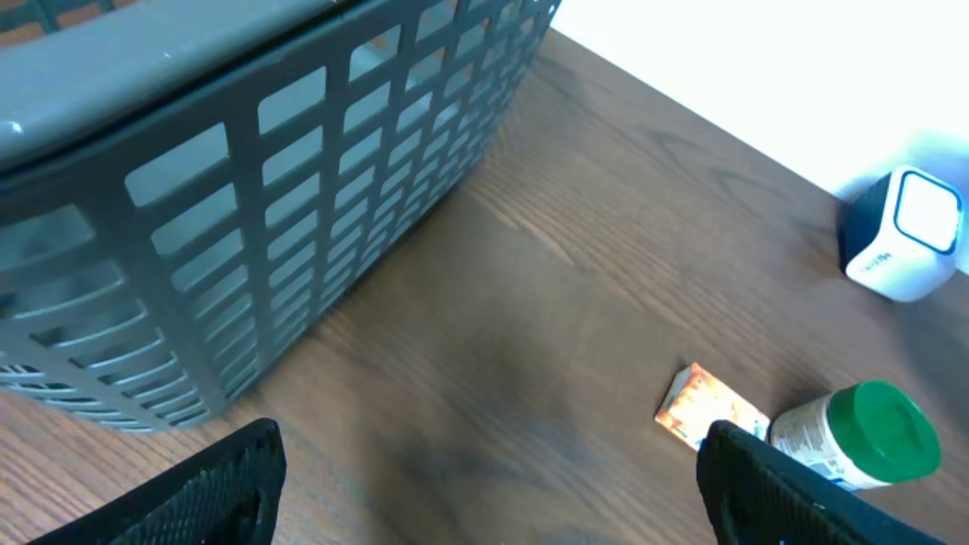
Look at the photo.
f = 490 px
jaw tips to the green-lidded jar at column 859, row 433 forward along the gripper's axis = 6.9 inches
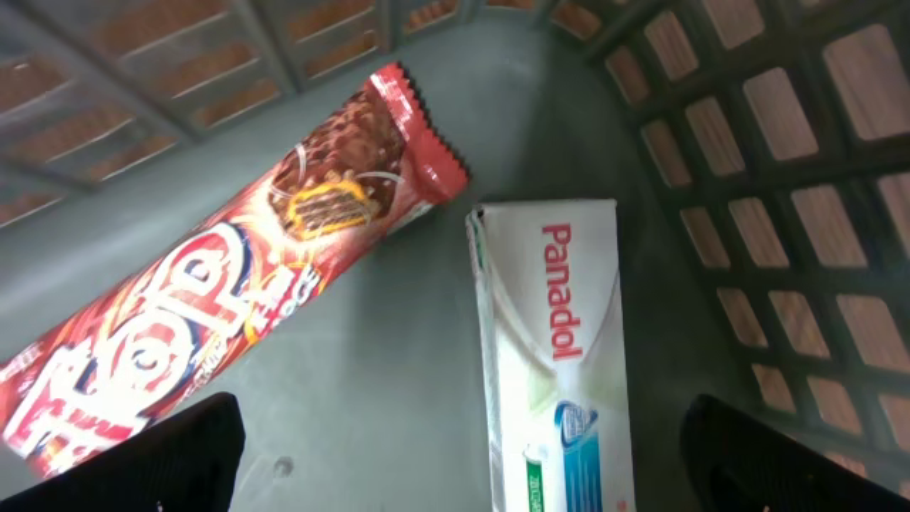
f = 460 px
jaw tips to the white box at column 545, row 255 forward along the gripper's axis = 3.0 inches
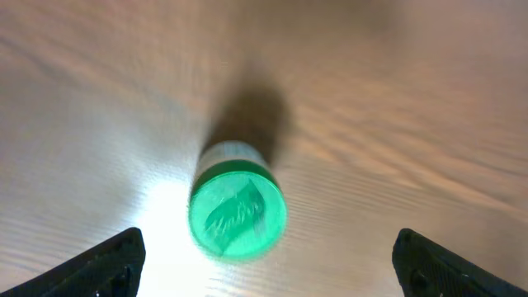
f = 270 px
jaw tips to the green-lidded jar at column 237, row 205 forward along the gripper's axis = 2.4 inches
